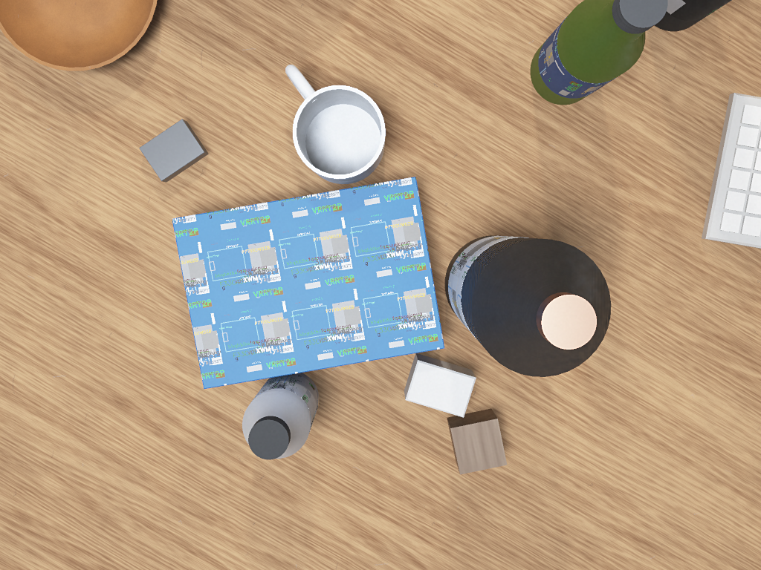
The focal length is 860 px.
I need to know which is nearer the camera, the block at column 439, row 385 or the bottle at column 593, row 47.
The bottle.
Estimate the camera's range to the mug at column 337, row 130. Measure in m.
About 0.760 metres.
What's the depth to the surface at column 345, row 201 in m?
About 0.707 metres.
